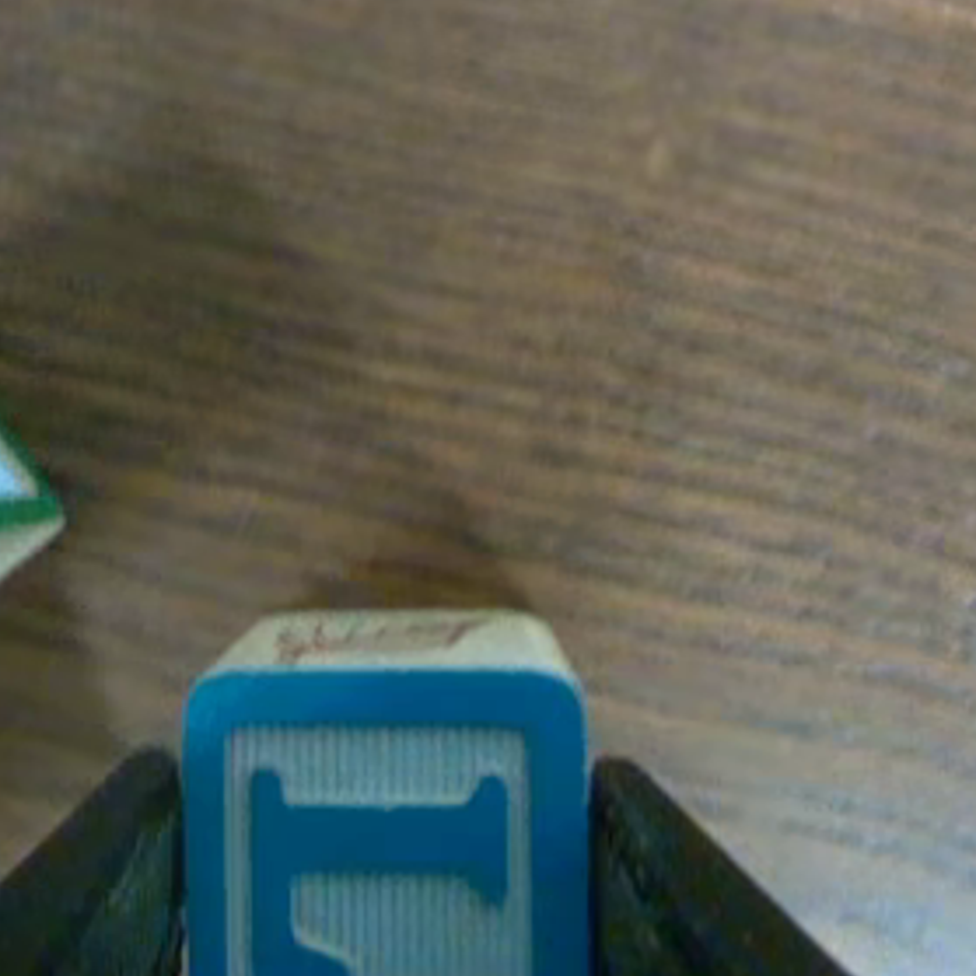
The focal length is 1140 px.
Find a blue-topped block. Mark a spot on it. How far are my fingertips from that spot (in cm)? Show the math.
Where the fingertips would meet: at (372, 812), depth ~ 9.5 cm
Blue-topped block: at (379, 725), depth ~ 8.4 cm
Ahead = object depth - fingertip depth = 8.4 - 9.5 = -1.1 cm
Right of the fingertips ~ 0.1 cm
Down from the fingertips ~ -1.0 cm
Total distance = sqrt(ahead**2 + right**2 + down**2) = sqrt((-1.1)**2 + 0.1**2 + (-1.0)**2) = 1.5 cm
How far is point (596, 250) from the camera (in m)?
0.117
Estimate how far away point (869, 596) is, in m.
0.113
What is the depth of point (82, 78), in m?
0.120
